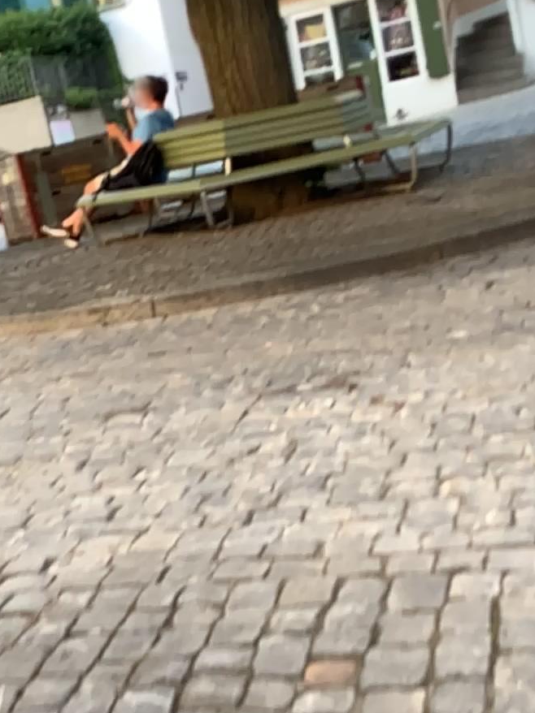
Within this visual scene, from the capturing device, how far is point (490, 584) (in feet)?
9.60

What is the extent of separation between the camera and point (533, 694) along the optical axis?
243cm

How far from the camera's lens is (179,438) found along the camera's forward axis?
4.41 metres

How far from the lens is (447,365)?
474 cm

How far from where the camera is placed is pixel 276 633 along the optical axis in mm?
2854
